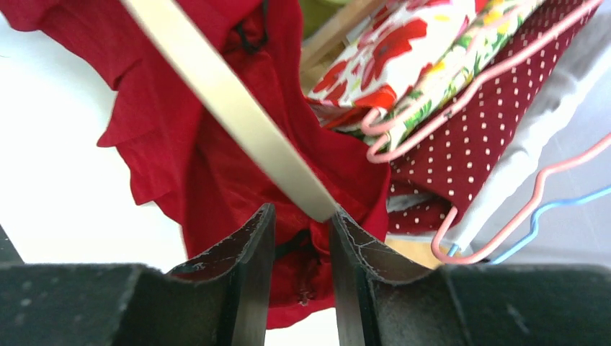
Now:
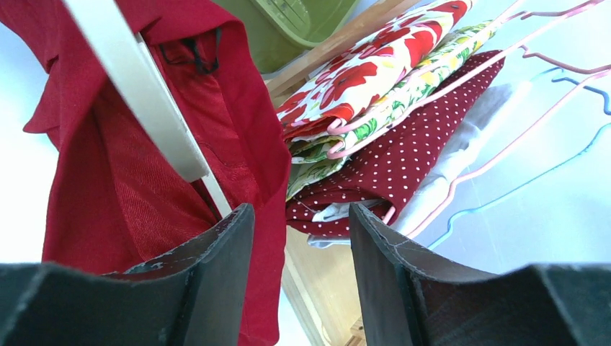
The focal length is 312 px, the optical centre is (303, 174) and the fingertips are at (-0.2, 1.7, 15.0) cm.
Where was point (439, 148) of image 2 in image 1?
[518, 119]
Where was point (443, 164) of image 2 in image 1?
[523, 134]
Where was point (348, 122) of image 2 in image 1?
[391, 110]
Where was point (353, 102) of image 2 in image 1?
[395, 82]
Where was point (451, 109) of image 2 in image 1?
[535, 61]
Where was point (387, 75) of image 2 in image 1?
[442, 32]
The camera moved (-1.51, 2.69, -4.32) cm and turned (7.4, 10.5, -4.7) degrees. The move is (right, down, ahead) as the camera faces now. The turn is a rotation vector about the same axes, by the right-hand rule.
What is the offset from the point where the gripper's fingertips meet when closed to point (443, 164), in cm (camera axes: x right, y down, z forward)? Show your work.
In image 1: (523, 134)
Lens distortion: small
Corrected for the turn = (523, 134) rotated by (-7.4, -10.5, 4.7) degrees = (446, 191)
Disparity in y = 191 - 164 = 27 px
Pixels from centre = 191 - 174 = 17 px
Depth = (focal length * move down - pixels from centre * move ahead) / disparity = (312 * 2.69 - 17 * (-4.32)) / 27 = (839.28 - (-73.44)) / 27 = 912.72 / 27 = 33.8 cm
Right of the camera = (x - centre x) * depth / focal length = (443 - 303) * 33.8 / 312 = 15.2 cm
Down from the camera = (y - centre y) * depth / focal length = (164 - 174) * 33.8 / 312 = -1.1 cm
From the fingertips = (right, down, depth) - fingertips = (15.2, -1.1, 33.8) - (-0.2, 1.7, 15.0) = (15.4, -2.8, 18.8) cm
Between the fingers? no
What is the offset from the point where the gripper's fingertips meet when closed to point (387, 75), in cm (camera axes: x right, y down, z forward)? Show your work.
In image 1: (442, 32)
Lens distortion: small
Corrected for the turn = (442, 32) rotated by (-7.4, -10.5, 4.7) degrees = (382, 93)
Disparity in y = 93 - 75 = 18 px
Pixels from centre = 93 - 174 = -81 px
Depth = (focal length * move down - pixels from centre * move ahead) / disparity = (312 * 2.69 - (-81) * (-4.32)) / 18 = (839.28 - 349.92) / 18 = 489.36 / 18 = 27.2 cm
Right of the camera = (x - centre x) * depth / focal length = (387 - 303) * 27.2 / 312 = 7.3 cm
Down from the camera = (y - centre y) * depth / focal length = (75 - 174) * 27.2 / 312 = -8.6 cm
From the fingertips = (right, down, depth) - fingertips = (7.3, -8.6, 27.2) - (-0.2, 1.7, 15.0) = (7.5, -10.3, 12.2) cm
Between the fingers? no
